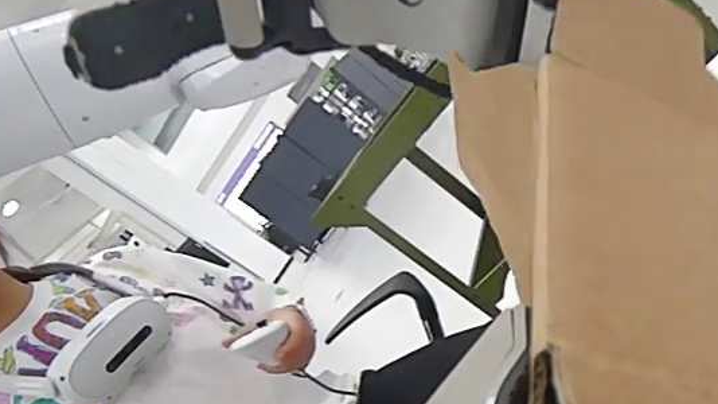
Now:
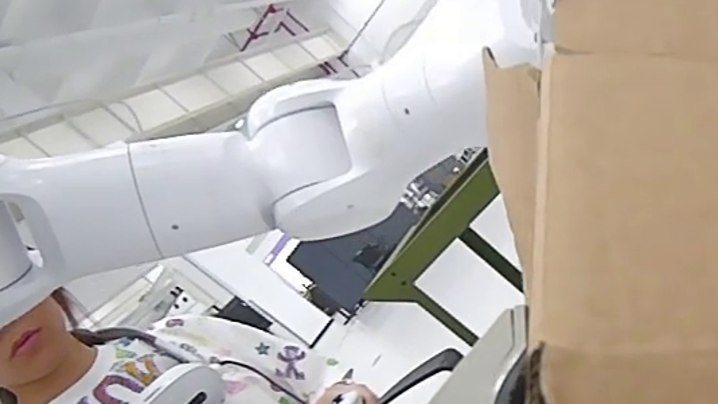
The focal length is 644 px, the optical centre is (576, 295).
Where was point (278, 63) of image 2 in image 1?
out of view
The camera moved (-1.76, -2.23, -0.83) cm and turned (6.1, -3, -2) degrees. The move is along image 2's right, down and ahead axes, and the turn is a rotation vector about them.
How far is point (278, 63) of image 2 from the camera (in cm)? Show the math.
Same point in image 1: out of view, so can't triangulate
Depth ≈ 636.2 cm
